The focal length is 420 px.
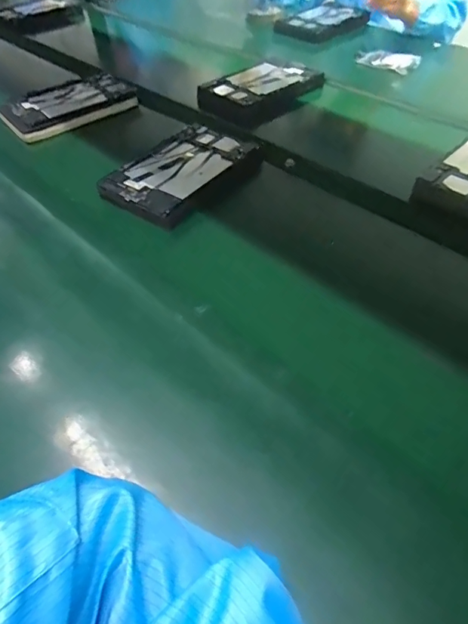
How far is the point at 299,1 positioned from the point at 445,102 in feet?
1.771

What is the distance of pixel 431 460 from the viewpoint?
2.758 ft

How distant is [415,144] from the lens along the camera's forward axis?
1.373 metres

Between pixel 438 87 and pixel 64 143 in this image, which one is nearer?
pixel 64 143

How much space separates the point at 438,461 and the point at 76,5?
165.6 cm

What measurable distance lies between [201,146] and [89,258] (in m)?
0.278

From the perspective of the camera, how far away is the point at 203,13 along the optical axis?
66.64 inches

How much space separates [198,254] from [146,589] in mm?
677

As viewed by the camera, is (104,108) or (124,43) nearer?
(104,108)

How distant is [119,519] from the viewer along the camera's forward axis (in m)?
0.277

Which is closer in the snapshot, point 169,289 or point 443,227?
point 443,227

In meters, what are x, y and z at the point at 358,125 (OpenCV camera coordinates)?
(0.422, -0.632, 1.442)

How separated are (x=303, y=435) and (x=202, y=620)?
2.390ft

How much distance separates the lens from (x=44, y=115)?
33.16 inches

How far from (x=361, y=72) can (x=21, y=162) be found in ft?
3.429

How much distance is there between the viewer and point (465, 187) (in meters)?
0.620

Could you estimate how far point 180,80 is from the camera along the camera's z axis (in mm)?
1986

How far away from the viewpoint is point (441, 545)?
29.49 inches

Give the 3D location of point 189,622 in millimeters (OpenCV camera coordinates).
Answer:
(-26, 179, 245)

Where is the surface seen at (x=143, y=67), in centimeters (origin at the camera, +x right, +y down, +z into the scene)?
(-40.1, -107.6, 187.1)

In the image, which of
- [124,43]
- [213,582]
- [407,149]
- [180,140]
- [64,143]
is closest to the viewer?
[213,582]

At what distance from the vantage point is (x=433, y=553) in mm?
759

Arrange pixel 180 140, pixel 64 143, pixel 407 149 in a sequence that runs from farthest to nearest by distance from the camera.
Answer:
pixel 407 149
pixel 64 143
pixel 180 140
